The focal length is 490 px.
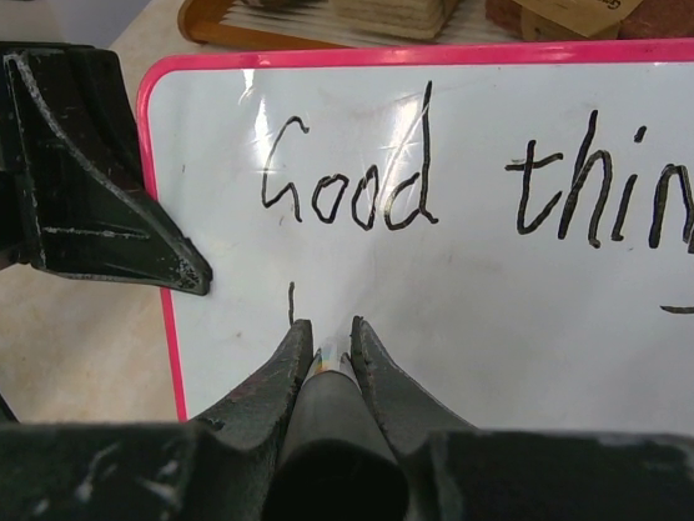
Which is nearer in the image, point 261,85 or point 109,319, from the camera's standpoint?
point 261,85

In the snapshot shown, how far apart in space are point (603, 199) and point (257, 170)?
0.13 m

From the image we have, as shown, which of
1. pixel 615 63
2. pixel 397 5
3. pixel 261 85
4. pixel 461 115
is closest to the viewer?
pixel 615 63

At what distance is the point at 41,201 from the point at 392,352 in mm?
170

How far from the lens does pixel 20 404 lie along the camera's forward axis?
1.367 feet

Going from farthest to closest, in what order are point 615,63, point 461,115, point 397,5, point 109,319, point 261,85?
point 109,319 > point 397,5 > point 261,85 > point 461,115 > point 615,63

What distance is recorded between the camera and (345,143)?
0.596ft

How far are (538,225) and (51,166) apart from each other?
0.21 metres

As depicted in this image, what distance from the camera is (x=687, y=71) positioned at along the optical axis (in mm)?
132

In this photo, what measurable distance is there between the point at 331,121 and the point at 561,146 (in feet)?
0.26

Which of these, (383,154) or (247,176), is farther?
(247,176)

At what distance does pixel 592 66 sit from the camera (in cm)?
14.1

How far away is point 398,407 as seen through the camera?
0.09 meters

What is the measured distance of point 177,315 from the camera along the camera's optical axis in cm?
24.6

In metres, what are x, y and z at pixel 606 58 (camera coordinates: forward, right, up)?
(0.139, 0.074, 0.058)

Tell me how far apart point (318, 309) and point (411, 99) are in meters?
0.09

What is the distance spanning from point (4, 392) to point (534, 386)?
45.4 centimetres

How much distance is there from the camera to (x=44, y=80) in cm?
20.0

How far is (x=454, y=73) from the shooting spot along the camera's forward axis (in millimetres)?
158

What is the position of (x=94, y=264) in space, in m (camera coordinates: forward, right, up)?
(0.241, -0.125, -0.002)

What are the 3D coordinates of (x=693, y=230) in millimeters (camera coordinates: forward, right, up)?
(141, 102, 9)

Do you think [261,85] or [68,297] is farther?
[68,297]

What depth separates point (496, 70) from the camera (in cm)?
15.3
